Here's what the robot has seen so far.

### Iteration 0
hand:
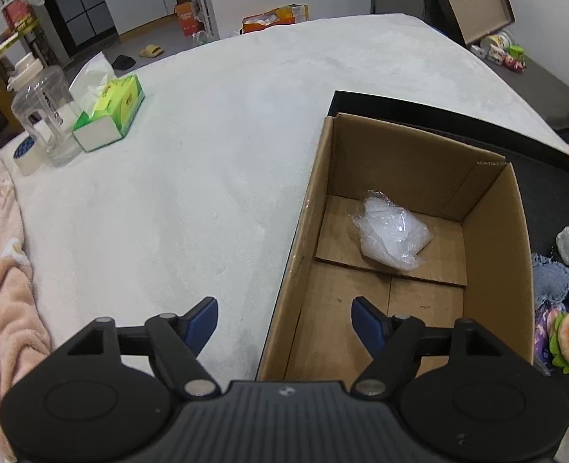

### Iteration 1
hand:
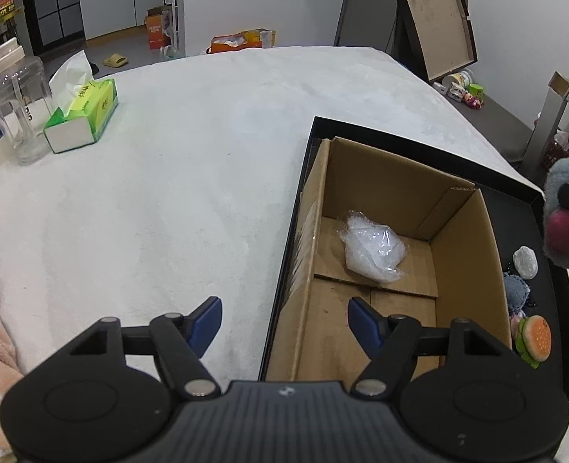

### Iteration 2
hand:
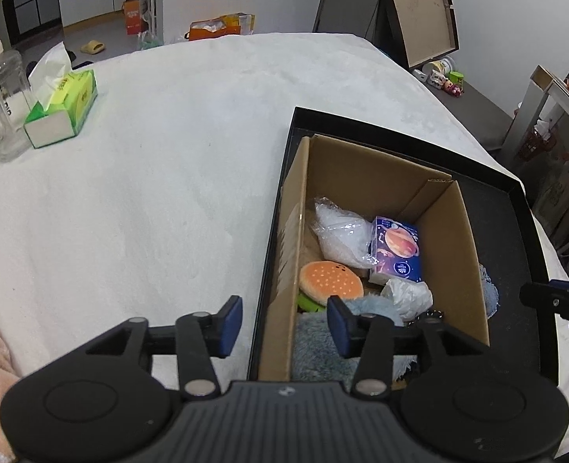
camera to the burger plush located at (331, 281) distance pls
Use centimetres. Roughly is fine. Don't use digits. twenty-three centimetres
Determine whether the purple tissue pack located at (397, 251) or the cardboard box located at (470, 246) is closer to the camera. the cardboard box
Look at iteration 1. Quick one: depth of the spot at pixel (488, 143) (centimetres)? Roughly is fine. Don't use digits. forty-six centimetres
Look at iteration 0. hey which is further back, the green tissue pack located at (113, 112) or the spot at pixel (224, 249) the green tissue pack located at (113, 112)
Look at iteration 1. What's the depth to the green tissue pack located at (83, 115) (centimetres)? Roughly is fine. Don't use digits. thirty-three centimetres
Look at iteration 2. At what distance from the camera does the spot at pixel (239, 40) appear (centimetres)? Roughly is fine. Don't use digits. fifty-five centimetres
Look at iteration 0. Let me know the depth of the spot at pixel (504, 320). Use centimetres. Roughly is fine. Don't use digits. fifteen centimetres
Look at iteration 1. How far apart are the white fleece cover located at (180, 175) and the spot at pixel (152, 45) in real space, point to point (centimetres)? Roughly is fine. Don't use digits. one hundred eighty-nine centimetres
